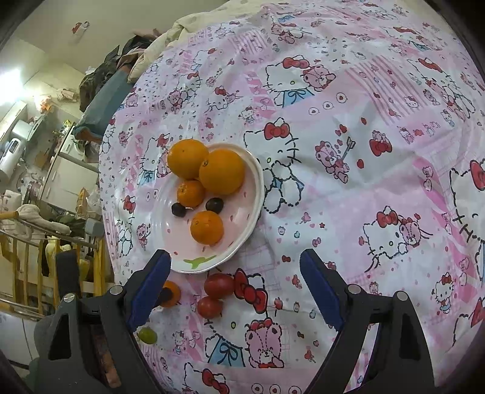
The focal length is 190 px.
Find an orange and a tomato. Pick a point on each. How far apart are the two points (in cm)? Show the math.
Orange: pixel (221, 173), depth: about 22.6 cm
Tomato: pixel (219, 285), depth: about 20.3 cm
Gap across the image: about 13.2 cm
Depth gap = 22.6 - 20.3 = 2.3 cm
Distance = sqrt(gap across the image^2 + depth gap^2) = sqrt(13.2^2 + 2.3^2) = 13.4 cm
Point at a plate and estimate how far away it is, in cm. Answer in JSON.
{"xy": [191, 256], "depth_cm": 24.3}
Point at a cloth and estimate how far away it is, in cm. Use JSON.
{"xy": [372, 163], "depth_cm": 16.2}
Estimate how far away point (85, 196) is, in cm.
163.1
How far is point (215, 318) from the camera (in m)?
0.206
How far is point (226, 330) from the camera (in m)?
0.190
